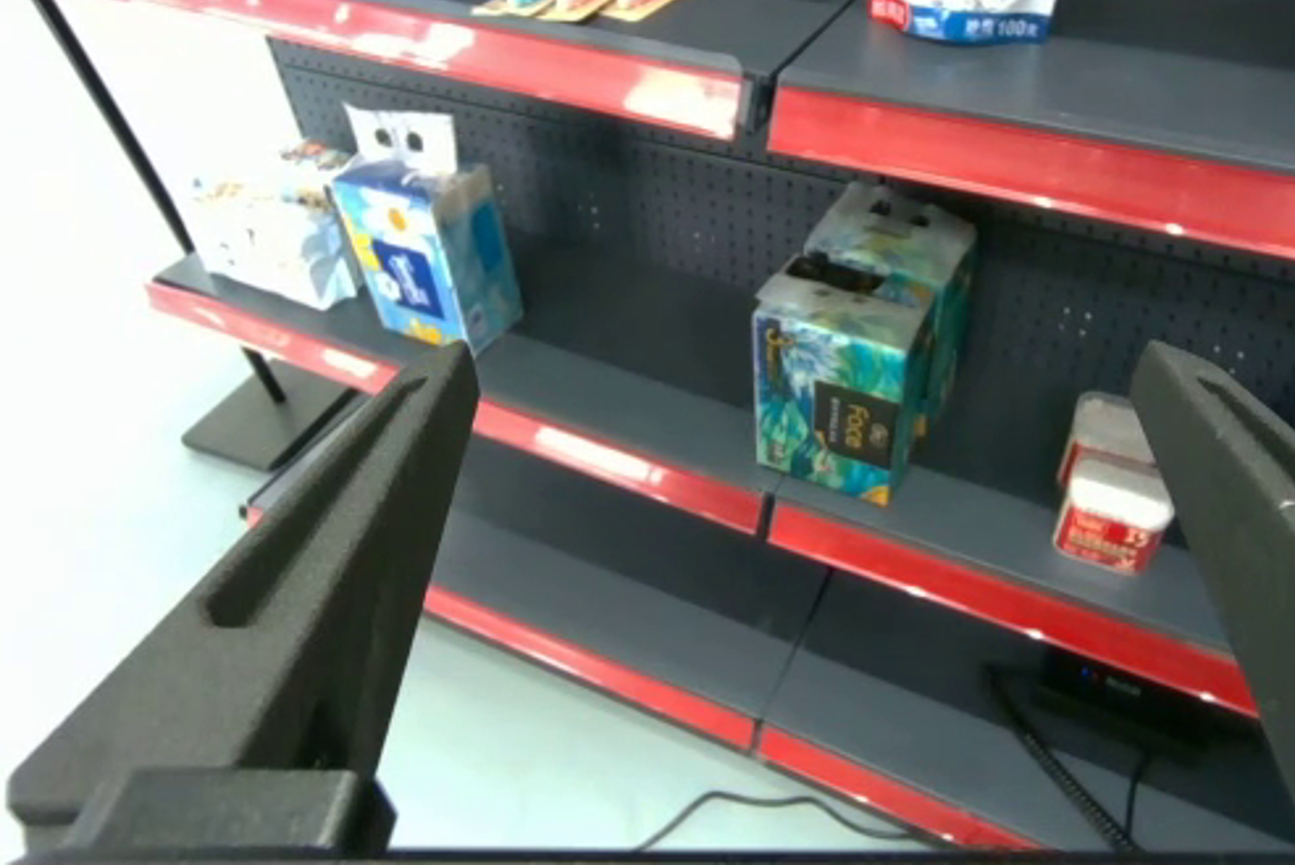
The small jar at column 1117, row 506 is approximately 3.1 inches in width.
